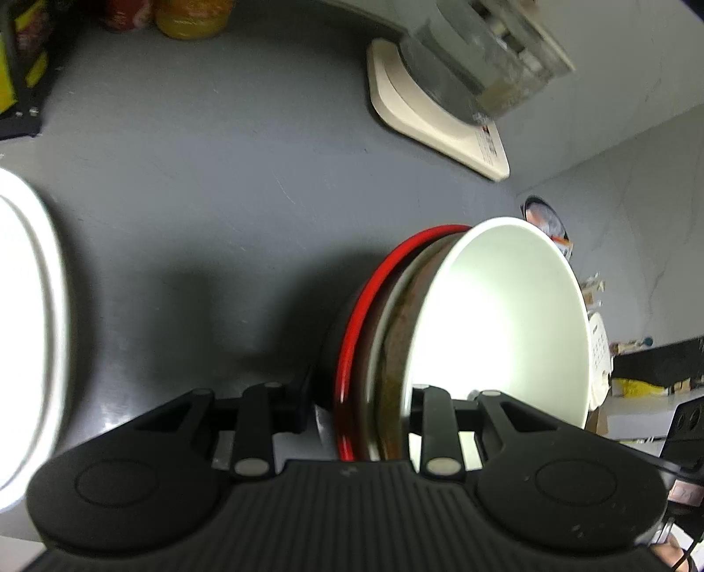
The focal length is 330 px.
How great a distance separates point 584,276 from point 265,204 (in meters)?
0.970

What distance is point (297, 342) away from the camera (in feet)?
0.745

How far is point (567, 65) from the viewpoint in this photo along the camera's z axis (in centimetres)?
20.3

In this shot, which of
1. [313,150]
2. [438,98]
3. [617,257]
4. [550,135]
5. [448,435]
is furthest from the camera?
[617,257]

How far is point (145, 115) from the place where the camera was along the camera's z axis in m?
0.190

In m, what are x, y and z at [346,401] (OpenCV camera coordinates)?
(0.000, 0.038, 0.113)

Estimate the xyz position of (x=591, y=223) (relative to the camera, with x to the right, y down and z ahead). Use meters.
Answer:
(0.734, -0.216, 0.774)

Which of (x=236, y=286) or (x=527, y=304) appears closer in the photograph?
(x=527, y=304)

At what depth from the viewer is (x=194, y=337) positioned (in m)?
0.191

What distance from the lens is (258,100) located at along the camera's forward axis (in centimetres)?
24.5

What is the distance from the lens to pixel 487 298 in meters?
0.196

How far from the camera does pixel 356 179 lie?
283mm

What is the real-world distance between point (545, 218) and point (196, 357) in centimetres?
87.7

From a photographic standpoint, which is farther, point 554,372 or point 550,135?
point 550,135

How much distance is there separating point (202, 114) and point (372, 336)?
22.6 centimetres

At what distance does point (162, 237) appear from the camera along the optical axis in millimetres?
190

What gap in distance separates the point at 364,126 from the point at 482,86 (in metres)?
0.132
